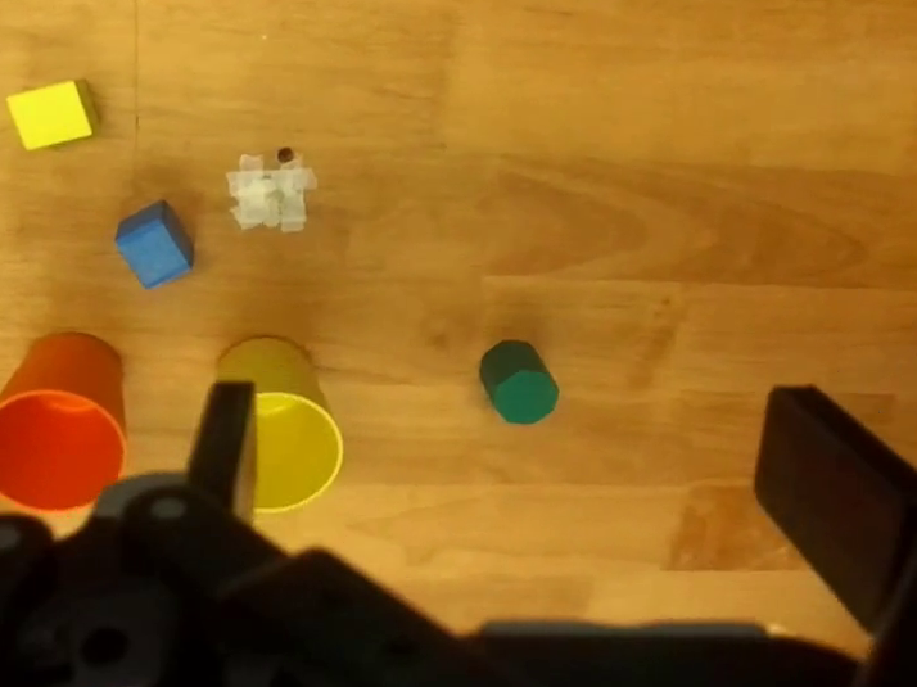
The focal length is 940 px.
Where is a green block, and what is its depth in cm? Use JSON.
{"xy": [523, 393], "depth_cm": 54.7}
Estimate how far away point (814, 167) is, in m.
0.546
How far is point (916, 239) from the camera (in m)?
0.573
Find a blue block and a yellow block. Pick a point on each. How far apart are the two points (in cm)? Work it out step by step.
Blue block: pixel (156, 248), depth ≈ 49.9 cm
Yellow block: pixel (53, 113), depth ≈ 46.5 cm
Gap in the image plane ≈ 7.8 cm
Depth gap = 49.9 - 46.5 = 3.4 cm
Distance = √(gap in the image plane² + depth gap²) = √(7.8² + 3.4²) = 8.5 cm
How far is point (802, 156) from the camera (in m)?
0.542
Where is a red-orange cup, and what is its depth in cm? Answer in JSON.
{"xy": [53, 447], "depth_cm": 53.6}
